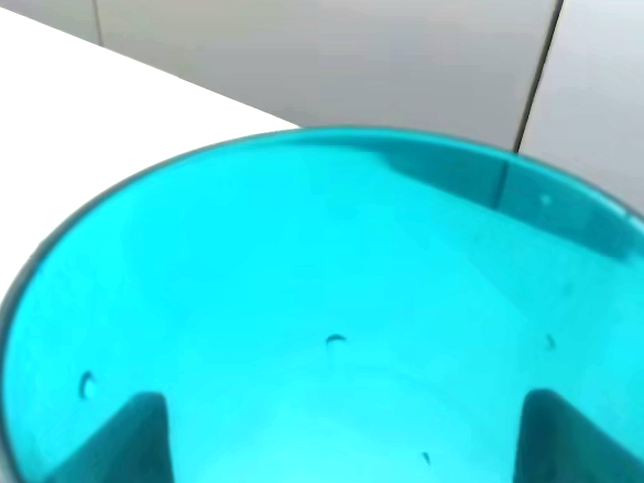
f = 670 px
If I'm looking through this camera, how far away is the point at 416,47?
470 mm

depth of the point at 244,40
532 mm

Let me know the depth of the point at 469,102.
474 mm

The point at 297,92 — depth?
541 mm

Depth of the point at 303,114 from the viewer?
552 mm

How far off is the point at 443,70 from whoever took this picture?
471 mm

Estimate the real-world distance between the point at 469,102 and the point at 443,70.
29 mm

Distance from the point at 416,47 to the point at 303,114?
119 mm

